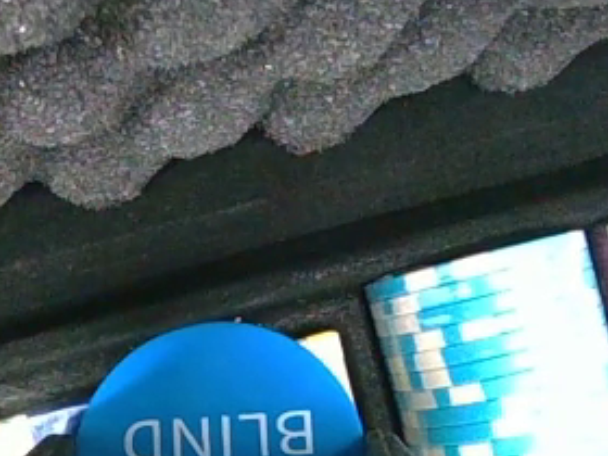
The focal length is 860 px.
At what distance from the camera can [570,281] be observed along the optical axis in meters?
0.14

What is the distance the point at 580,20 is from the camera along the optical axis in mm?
137

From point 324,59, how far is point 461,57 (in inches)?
1.06

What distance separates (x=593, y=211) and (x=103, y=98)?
0.09m

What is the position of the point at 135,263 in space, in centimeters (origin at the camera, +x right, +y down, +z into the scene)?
(-2.8, 0.6, 14.0)

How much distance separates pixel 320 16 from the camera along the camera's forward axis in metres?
0.10

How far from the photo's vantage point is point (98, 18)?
0.306 feet

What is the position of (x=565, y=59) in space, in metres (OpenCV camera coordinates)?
(0.041, -0.026, 0.143)

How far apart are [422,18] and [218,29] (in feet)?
0.13

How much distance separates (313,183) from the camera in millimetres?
143

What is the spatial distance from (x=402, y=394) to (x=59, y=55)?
8.5 cm

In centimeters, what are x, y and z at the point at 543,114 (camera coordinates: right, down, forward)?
(4.0, -1.8, 14.8)

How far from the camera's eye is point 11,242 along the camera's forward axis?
135 millimetres

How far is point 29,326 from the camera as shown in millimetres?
139

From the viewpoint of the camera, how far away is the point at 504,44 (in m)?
0.14

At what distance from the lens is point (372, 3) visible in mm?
104

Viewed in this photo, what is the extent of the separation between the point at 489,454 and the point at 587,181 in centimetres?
5.0

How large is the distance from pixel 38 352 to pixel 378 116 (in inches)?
2.65
